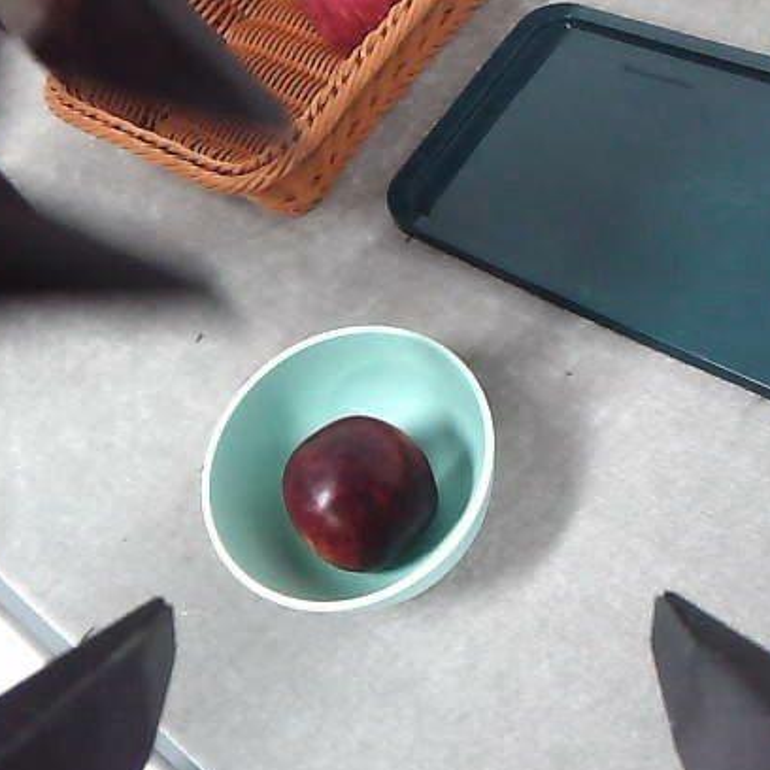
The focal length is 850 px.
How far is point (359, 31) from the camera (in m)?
0.469
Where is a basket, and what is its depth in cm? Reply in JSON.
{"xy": [331, 133], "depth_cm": 43.2}
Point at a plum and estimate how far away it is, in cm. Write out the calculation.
Pixel: (357, 491)
Endpoints: (311, 437), (407, 546)
Size in the image = √((407 - 311)² + (546 - 437)²) = 145 px
Real size ≈ 5.8 cm
Distance = focal length × real size / size in the image = 850 × 5.8 / 145 = 34.0 cm
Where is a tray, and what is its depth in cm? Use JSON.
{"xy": [701, 195], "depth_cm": 40.0}
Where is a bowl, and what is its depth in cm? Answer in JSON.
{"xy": [344, 372], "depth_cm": 37.8}
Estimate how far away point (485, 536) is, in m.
0.360
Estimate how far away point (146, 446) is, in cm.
43.3
